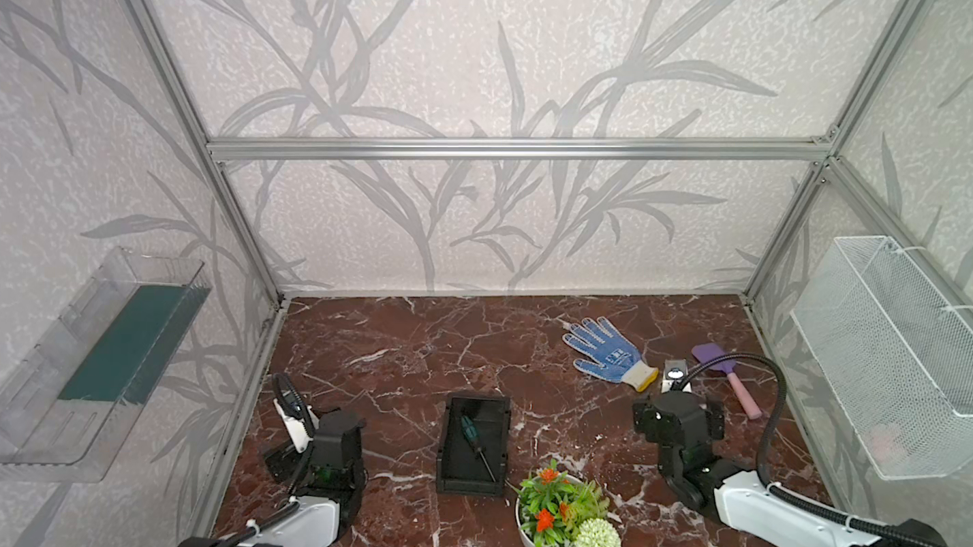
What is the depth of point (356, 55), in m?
0.855
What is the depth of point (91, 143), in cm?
71.8
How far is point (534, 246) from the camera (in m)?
1.180
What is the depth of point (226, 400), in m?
1.070
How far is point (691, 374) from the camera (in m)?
0.747
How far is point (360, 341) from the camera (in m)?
1.148
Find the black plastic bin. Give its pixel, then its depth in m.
(473, 455), 0.960 m
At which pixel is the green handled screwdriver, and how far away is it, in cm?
(467, 425), 97.8 cm
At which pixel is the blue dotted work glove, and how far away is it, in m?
(614, 360), 1.107 m
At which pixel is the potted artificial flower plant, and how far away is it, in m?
(564, 516), 0.701 m
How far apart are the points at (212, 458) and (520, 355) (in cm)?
66.9
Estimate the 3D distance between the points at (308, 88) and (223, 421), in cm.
68.5
